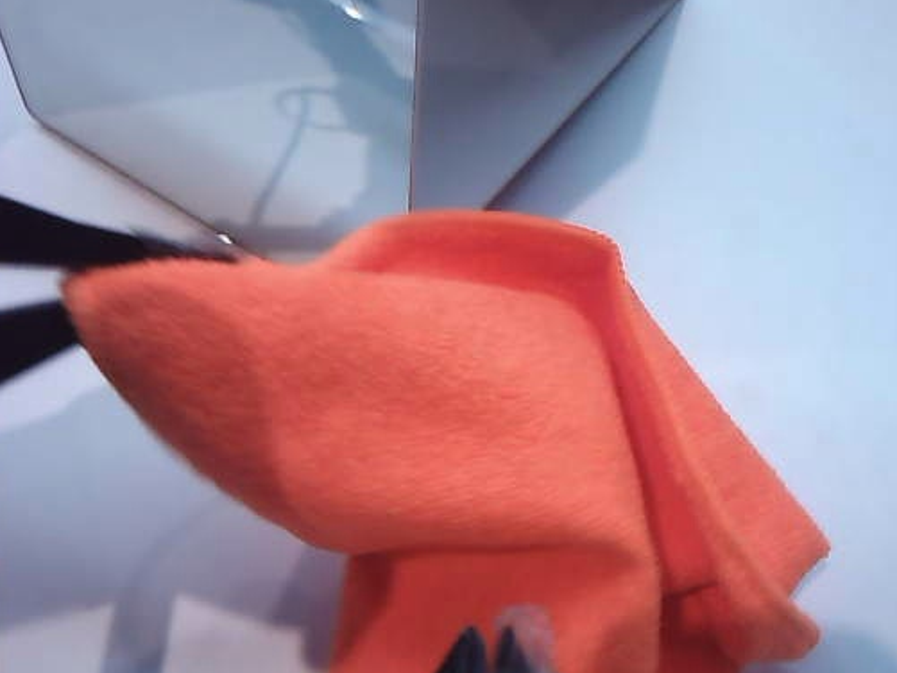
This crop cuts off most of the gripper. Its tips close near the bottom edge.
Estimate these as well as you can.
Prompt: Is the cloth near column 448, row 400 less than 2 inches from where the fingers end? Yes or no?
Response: No

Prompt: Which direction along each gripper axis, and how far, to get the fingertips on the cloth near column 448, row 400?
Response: Left: 0.9 inches; down: 1.4 inches; forward: 3.8 inches

